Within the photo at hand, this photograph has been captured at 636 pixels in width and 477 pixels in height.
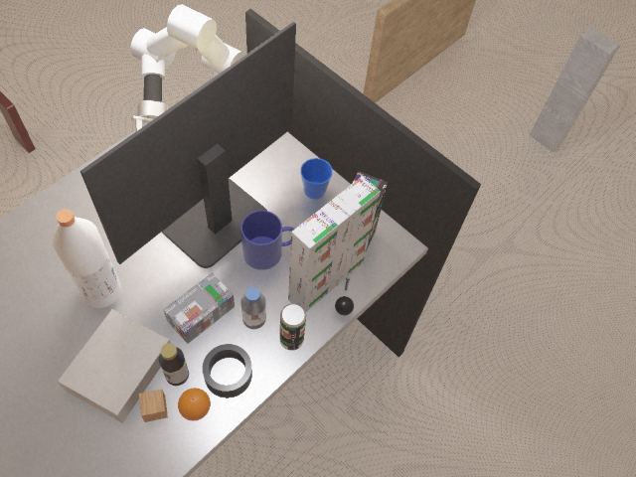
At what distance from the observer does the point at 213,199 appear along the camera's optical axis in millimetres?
1470

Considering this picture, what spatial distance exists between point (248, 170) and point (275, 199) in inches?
4.35

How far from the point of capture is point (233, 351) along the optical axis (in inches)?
55.45

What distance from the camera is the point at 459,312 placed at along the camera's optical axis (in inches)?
100.86

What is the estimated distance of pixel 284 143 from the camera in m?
1.751

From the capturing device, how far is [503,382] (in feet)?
7.973

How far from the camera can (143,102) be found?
155.1 cm

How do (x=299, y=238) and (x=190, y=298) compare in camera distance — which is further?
(x=190, y=298)

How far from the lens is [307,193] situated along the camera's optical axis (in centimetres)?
165.3

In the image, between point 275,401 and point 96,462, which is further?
point 275,401

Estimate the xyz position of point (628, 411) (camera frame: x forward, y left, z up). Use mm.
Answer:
(2401, -1111, -620)

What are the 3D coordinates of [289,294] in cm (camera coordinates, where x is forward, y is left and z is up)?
(149.3, 6.3, -12.5)

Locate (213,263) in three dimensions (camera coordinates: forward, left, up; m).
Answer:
(1.549, 0.242, -0.058)

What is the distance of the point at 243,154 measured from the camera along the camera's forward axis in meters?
1.507

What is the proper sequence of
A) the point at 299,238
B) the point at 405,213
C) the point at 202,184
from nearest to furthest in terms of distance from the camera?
the point at 299,238
the point at 202,184
the point at 405,213

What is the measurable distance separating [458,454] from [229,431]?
1186 mm

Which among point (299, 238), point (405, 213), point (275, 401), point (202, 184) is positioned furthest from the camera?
point (275, 401)

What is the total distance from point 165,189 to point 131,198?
0.292ft

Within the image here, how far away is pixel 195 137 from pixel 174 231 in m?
0.342

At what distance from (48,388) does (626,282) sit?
86.78 inches

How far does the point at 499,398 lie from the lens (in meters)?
2.397

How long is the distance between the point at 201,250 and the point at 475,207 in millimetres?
1570
